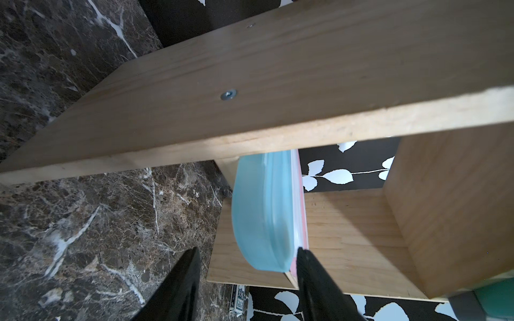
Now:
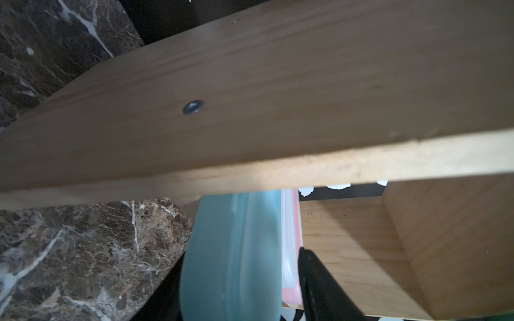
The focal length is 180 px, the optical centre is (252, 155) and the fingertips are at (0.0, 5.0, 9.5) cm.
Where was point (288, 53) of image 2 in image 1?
[300, 54]
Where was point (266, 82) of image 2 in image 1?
[284, 75]
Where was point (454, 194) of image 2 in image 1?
[445, 179]
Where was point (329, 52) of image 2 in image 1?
[333, 53]
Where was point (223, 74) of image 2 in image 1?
[248, 70]
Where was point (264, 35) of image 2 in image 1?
[278, 39]
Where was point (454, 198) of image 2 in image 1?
[446, 182]
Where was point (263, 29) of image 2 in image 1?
[277, 33]
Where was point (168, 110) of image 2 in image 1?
[208, 97]
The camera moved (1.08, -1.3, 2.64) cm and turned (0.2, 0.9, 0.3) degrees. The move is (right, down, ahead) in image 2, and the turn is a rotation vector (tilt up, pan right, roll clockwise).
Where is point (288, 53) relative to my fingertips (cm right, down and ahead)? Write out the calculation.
Same point in image 1: (300, 54)
Lens distortion: small
Without the rotation = (300, 54) rotated by (-0.2, -0.9, -0.3) degrees = (296, 55)
Parallax in x = 296 - 288 = 8 px, too small to triangulate
Estimated depth: about 8.8 cm
Right of the camera: about 1.8 cm
Down from the camera: about -4.7 cm
Offset = (right, down, depth) - fingertips = (1.8, -4.7, 8.8) - (0.0, 5.0, 9.5) = (1.8, -9.7, -0.7) cm
Would closing now pinch that exact spot? no
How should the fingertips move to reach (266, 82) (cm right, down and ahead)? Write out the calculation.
Same point in image 1: (284, 75)
Lens distortion: small
Without the rotation = (284, 75) rotated by (-0.2, -0.9, -0.3) degrees = (281, 76)
Parallax in x = 281 - 266 = 15 px
Pixels from centre = 281 - 252 = 29 px
Depth = (focal length * move right - pixels from centre * move ahead) / parallax = (180 * 1.08 - 29 * 2.64) / 15 = (194.4 - 76.56) / 15 = 117.84 / 15 = 7.9 cm
Right of the camera: about 0.6 cm
Down from the camera: about -3.0 cm
Offset = (right, down, depth) - fingertips = (0.6, -3.0, 7.9) - (0.0, 5.0, 9.5) = (0.6, -8.0, -1.6) cm
Would closing now pinch that exact spot? no
